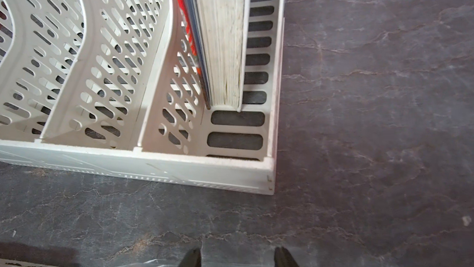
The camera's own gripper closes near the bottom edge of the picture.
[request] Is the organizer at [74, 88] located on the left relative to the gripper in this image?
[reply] Yes.
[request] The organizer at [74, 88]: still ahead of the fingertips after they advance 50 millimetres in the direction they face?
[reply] Yes.
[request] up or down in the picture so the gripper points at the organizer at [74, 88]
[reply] up
